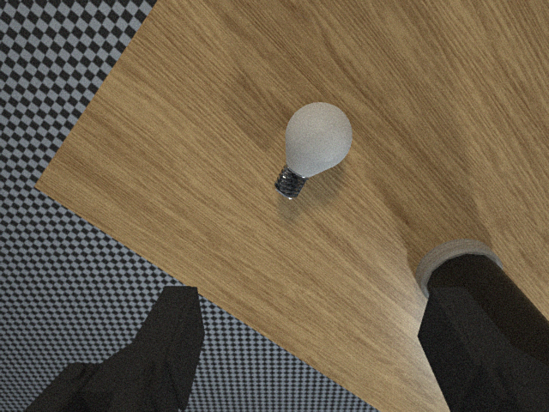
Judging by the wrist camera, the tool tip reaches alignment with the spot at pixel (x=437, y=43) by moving up.
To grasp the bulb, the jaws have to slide right.
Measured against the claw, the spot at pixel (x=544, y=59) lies right.
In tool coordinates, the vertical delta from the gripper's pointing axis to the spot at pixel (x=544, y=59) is 7 centimetres up.
